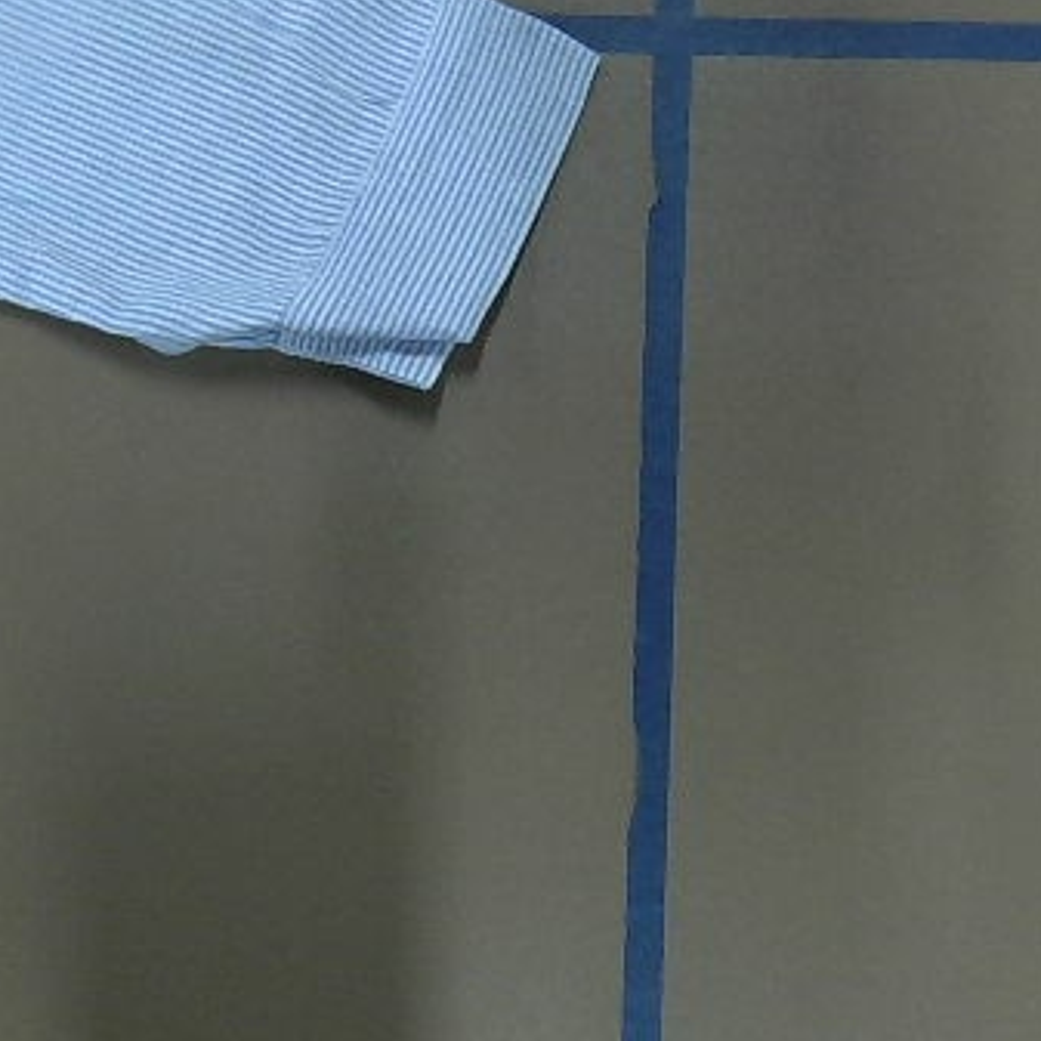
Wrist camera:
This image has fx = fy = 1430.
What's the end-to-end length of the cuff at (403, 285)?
4.0 in
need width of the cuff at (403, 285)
1.7 in
